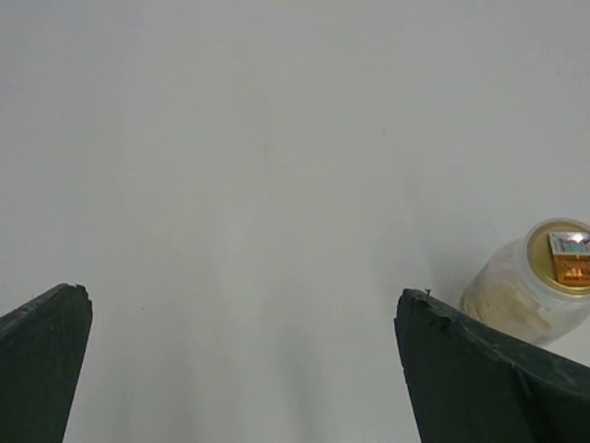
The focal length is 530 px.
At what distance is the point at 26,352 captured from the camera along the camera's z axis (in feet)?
0.334

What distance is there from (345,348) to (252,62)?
0.778ft

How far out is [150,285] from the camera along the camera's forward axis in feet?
1.080

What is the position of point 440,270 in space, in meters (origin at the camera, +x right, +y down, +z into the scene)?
(0.090, 0.031, 0.335)

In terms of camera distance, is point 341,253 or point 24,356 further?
point 341,253

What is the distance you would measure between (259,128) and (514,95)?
18.9cm

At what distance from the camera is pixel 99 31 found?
441 mm

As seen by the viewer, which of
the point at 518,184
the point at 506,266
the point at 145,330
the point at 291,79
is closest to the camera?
the point at 506,266

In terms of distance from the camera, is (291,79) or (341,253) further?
(291,79)

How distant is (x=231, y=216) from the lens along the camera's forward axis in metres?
0.353

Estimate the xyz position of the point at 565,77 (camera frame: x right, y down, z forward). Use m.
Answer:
(0.201, -0.107, 0.410)

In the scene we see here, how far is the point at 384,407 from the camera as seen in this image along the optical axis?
29.4 centimetres

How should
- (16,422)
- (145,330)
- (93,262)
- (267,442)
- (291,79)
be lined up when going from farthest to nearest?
(291,79) → (93,262) → (145,330) → (267,442) → (16,422)

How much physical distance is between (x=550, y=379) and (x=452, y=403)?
30mm

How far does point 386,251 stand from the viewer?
1.118 feet

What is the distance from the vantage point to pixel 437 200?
14.11 inches

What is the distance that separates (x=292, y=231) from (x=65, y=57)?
251 millimetres

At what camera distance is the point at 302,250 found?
34.1 cm

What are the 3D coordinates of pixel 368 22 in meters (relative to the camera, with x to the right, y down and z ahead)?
(0.059, -0.163, 0.440)

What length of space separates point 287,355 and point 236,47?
254mm

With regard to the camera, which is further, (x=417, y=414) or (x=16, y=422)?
(x=417, y=414)

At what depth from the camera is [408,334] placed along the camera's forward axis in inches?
5.60

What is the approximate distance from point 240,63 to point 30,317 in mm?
343
